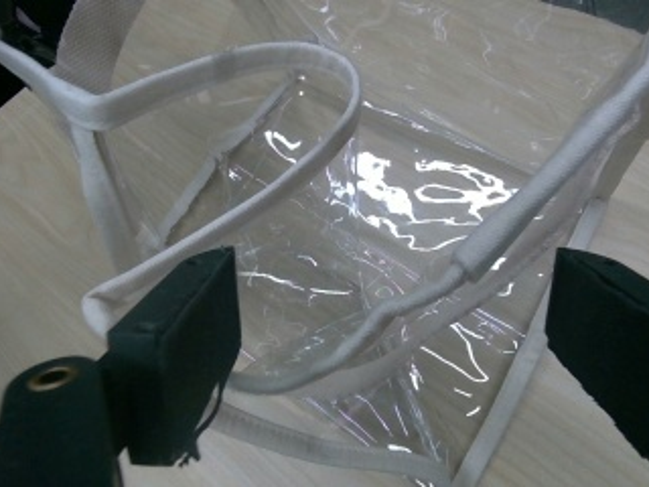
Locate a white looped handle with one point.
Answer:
(315, 161)

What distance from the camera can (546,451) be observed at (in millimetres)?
211

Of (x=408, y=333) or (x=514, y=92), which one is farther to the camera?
(x=514, y=92)

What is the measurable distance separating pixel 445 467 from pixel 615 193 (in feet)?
0.617

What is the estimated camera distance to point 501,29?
1.071 feet

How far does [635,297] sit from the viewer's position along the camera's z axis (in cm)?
7.2

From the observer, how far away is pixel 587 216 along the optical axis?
252 millimetres

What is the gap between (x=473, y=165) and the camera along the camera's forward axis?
0.283 m

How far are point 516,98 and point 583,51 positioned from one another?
6.3 cm

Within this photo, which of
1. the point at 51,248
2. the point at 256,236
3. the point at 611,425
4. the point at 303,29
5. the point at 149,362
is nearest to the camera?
the point at 149,362

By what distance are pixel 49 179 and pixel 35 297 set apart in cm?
9.9

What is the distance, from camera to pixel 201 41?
390 mm

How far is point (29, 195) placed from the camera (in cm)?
36.0

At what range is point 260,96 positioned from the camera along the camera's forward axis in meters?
0.348

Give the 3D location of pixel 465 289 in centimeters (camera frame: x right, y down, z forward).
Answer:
(8.2, 2.7, 25.2)

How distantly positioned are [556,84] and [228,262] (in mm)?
296

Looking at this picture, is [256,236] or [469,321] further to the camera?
[256,236]

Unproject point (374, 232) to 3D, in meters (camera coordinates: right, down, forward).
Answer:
(0.032, -0.007, 0.279)
